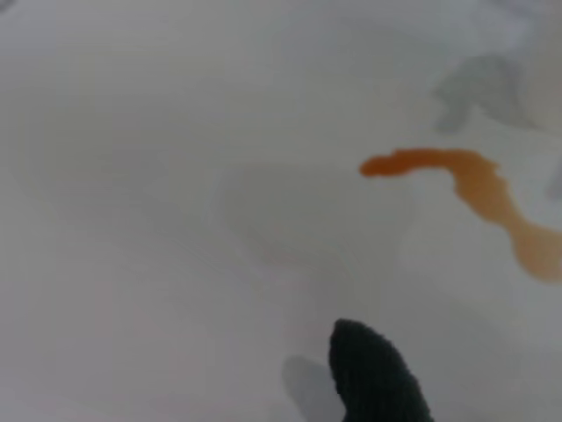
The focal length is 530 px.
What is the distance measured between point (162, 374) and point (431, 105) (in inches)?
8.93

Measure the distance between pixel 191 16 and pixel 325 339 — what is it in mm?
257

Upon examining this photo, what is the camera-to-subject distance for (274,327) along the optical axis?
0.24 meters

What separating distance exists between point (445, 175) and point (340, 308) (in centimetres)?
10.7

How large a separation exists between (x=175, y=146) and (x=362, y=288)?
0.438 ft

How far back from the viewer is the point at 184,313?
24.3 centimetres

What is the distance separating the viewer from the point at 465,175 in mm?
302

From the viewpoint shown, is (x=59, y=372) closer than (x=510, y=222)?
Yes

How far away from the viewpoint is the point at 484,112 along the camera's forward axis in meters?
0.34

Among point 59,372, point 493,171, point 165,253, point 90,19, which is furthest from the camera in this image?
point 90,19

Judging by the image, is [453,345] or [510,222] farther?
[510,222]

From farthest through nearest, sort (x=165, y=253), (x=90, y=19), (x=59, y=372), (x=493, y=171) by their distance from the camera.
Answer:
1. (x=90, y=19)
2. (x=493, y=171)
3. (x=165, y=253)
4. (x=59, y=372)

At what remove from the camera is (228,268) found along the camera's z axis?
0.26 metres

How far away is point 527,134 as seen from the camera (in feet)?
1.06

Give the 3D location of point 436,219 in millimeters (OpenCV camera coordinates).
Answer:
(85, 3, 281)

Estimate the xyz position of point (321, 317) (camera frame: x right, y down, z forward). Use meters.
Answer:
(0.021, 0.048, 0.244)

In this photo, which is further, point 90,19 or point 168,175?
point 90,19

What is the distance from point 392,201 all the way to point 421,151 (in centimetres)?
4.4

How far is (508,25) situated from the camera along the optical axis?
394mm

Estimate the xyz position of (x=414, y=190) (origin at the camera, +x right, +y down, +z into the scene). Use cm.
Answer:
(7.6, -1.2, 29.3)

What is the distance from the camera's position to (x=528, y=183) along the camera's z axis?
30.0 centimetres

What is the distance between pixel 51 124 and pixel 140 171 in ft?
0.21

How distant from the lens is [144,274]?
254mm
